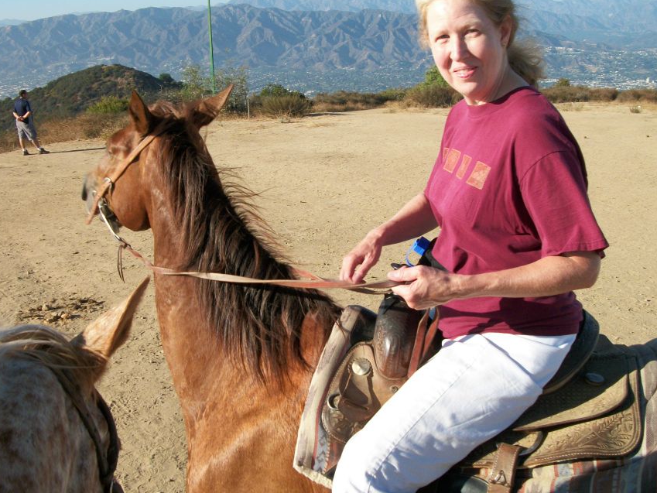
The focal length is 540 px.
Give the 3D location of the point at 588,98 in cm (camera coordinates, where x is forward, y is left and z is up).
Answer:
(2627, -1244, 708)

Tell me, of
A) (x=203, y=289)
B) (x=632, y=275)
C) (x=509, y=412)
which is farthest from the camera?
(x=632, y=275)

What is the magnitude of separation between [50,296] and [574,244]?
5.64 m

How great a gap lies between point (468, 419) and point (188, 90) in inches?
812

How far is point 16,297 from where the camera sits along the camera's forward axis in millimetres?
5697

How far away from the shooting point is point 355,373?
1881 millimetres

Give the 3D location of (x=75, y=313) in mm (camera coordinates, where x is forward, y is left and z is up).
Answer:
(5336, 2533, -666)

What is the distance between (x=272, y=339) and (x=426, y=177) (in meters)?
9.11

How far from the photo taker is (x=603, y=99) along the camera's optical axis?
2609 cm

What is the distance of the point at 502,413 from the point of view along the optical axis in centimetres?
162

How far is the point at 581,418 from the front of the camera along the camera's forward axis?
1673mm

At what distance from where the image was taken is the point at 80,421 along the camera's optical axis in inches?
50.8

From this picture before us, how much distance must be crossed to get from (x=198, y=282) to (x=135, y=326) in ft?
10.4

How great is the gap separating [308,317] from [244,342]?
0.28 meters

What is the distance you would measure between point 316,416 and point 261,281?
56 centimetres

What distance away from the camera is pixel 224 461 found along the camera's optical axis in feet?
6.74

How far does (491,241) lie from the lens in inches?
65.1

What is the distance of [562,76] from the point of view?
3632cm

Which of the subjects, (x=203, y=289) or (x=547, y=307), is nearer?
(x=547, y=307)

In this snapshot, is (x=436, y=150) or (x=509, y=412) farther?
(x=436, y=150)

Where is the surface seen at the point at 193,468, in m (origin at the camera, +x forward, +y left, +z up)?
(2.15, 0.54, -0.89)

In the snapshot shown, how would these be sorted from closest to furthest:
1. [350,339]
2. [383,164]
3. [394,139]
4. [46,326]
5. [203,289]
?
1. [46,326]
2. [350,339]
3. [203,289]
4. [383,164]
5. [394,139]

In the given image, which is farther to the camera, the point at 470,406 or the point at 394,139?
the point at 394,139
